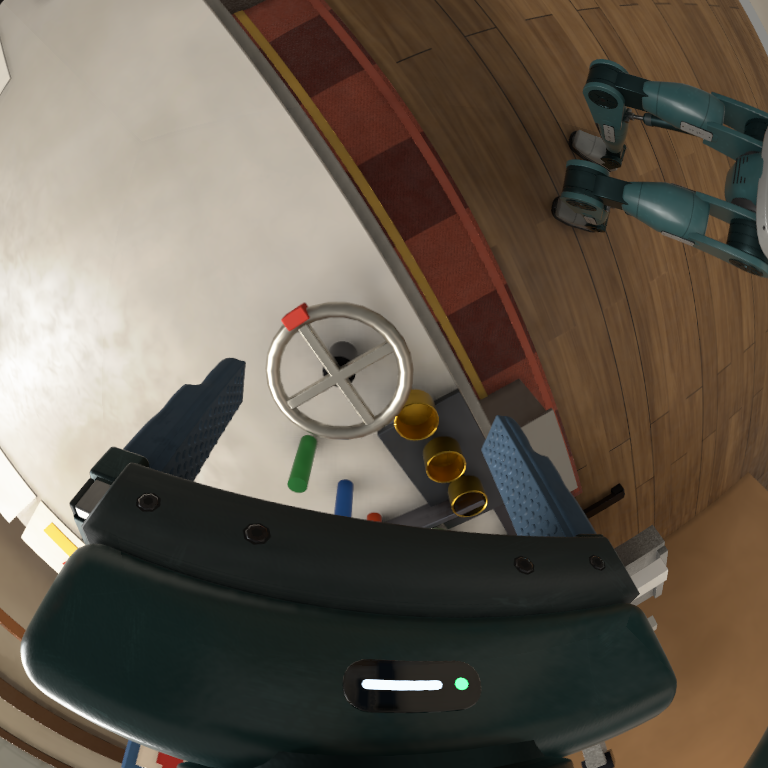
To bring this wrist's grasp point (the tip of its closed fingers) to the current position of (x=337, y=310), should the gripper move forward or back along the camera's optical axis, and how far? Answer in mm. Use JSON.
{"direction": "forward", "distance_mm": 180}

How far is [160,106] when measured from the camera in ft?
0.92

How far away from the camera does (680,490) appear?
1633 millimetres

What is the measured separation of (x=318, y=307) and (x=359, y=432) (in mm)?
143

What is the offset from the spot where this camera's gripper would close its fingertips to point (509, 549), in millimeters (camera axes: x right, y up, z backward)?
(31, -23, 88)

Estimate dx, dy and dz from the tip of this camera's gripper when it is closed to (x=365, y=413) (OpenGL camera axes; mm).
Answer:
(-14, -21, -231)

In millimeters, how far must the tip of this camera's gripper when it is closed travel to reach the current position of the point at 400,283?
295

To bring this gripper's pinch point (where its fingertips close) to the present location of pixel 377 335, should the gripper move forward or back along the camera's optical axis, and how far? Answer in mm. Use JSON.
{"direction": "forward", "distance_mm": 264}

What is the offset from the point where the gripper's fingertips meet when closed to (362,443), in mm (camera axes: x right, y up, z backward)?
(-23, -70, -327)

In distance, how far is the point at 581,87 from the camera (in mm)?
809

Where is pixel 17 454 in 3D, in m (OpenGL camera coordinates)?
(-0.825, -0.159, -0.493)

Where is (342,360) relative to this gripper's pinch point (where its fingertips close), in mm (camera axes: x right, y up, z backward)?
(-38, 35, -220)

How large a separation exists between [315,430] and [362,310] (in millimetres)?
143

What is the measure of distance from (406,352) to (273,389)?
0.14 metres

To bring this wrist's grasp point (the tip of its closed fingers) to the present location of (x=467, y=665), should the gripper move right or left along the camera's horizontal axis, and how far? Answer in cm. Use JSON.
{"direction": "right", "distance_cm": 1.7}

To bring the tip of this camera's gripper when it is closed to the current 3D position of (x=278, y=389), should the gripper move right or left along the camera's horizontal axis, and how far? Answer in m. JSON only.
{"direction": "left", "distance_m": 0.106}

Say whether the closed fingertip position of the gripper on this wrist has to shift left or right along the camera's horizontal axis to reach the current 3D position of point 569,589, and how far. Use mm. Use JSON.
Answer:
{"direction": "right", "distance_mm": 42}

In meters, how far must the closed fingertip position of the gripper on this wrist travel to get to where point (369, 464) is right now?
0.36

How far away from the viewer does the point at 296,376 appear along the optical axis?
1.428 ft

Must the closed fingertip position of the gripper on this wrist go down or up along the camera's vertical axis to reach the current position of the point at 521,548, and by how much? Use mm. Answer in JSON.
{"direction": "down", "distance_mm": 23}
